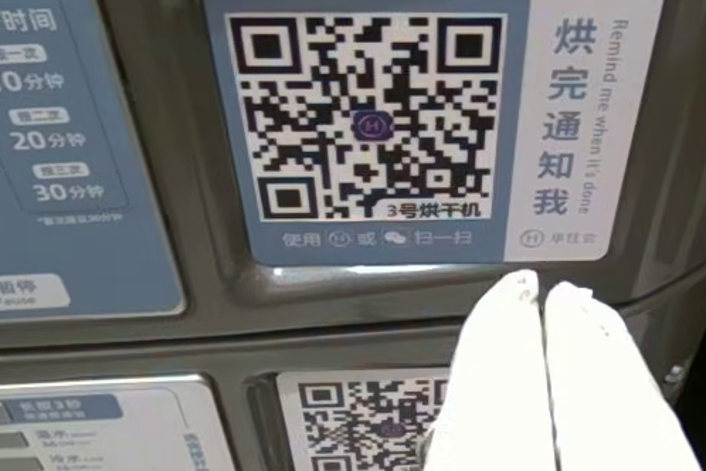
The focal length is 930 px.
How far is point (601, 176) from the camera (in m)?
0.257
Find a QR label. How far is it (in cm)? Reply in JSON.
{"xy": [363, 88], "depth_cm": 22.5}
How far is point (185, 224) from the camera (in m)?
0.245
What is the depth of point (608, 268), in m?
0.284
